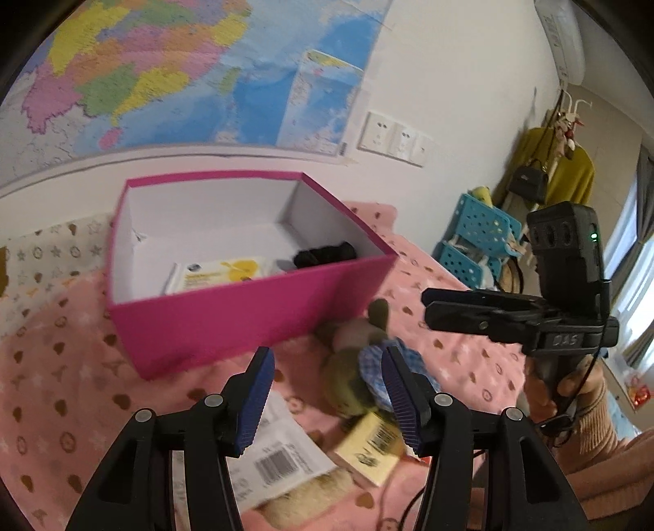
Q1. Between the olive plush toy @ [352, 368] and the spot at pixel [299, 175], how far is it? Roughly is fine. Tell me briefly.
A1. Best guess: 33cm.

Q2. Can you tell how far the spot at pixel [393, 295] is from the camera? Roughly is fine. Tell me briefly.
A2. It's about 40cm away.

